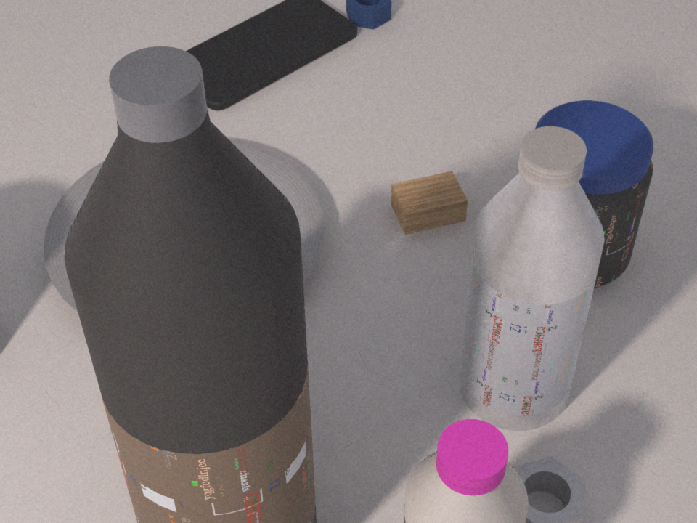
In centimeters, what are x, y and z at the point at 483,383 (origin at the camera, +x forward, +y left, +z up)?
(63.3, -7.4, -6.7)

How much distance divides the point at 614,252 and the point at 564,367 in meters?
0.11

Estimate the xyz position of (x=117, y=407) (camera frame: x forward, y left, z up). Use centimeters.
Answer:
(45.9, 9.2, -5.8)

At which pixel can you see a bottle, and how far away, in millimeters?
(194, 309), 402 millimeters

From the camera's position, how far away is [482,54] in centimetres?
87.8

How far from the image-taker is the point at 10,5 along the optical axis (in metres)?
0.93

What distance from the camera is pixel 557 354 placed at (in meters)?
0.60

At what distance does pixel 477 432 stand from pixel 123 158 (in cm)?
19.9

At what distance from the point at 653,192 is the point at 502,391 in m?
0.23

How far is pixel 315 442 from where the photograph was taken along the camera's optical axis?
2.125ft

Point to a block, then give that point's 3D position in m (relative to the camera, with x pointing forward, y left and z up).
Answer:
(428, 202), at (0.747, -0.052, 0.038)

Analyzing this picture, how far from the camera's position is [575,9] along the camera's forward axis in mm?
915

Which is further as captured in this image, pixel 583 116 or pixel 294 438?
pixel 583 116

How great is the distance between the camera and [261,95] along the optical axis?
0.85 m

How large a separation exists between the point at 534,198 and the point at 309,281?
219 millimetres

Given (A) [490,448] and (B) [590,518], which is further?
(B) [590,518]

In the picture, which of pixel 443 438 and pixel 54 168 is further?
pixel 54 168

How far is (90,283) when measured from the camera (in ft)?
1.35

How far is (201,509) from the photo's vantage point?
49.4 centimetres
